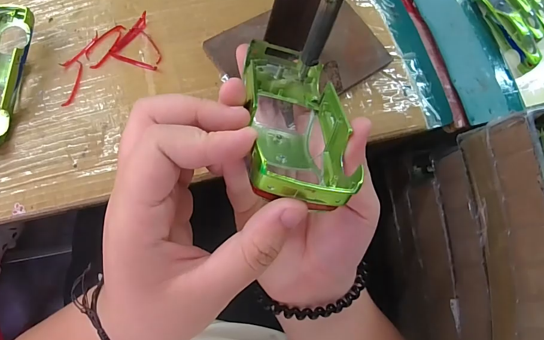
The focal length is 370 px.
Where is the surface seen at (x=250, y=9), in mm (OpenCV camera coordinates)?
(-17, -151, 325)

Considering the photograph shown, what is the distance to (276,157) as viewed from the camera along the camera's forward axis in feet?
0.663

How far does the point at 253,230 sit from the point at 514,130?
235mm

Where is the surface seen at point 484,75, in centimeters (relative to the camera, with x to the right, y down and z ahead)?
(25.6, -11.0, 37.5)

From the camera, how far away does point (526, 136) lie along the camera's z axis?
23.8 cm

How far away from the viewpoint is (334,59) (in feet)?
1.053

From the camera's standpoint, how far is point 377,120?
32.3 cm

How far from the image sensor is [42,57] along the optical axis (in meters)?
0.280

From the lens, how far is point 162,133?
0.140 metres

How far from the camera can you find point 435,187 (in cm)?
37.2

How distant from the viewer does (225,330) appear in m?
0.398

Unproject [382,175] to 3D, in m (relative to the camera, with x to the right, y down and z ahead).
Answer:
(0.148, 0.006, 0.476)

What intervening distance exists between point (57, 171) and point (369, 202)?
0.235 metres

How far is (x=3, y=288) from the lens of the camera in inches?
33.96
